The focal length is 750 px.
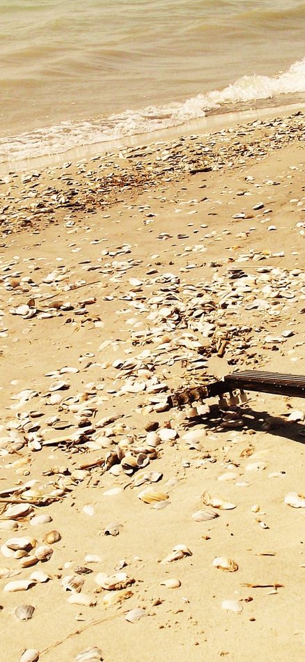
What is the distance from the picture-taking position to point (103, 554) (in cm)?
322

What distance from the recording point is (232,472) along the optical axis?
3.67 metres

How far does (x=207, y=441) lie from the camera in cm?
405

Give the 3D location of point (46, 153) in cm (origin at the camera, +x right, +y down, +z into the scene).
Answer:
(-171, -285, 1205)

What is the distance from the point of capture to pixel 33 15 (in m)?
23.8

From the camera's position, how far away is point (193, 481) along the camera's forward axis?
3.69 metres

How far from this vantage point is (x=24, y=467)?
419 centimetres

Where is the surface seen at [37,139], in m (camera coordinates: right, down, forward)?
(-1.97, -3.30, 12.87)

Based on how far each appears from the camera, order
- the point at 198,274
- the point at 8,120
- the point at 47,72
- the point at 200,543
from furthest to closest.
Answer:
the point at 47,72
the point at 8,120
the point at 198,274
the point at 200,543

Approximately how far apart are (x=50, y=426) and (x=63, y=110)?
1112 cm

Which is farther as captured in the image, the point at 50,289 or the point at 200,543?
the point at 50,289

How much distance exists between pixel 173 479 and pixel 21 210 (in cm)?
591

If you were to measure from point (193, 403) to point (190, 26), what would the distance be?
1890cm

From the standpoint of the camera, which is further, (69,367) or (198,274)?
(198,274)

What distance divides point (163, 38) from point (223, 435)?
18083 mm

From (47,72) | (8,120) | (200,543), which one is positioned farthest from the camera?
(47,72)

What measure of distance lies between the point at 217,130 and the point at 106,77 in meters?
5.84

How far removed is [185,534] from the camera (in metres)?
3.22

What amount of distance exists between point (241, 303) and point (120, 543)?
9.40 feet

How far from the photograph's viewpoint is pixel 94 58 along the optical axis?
59.9 feet

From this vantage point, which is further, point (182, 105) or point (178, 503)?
point (182, 105)

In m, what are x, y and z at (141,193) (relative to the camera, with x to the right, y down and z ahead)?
(-0.14, -1.66, 9.02)

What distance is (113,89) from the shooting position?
51.8 feet
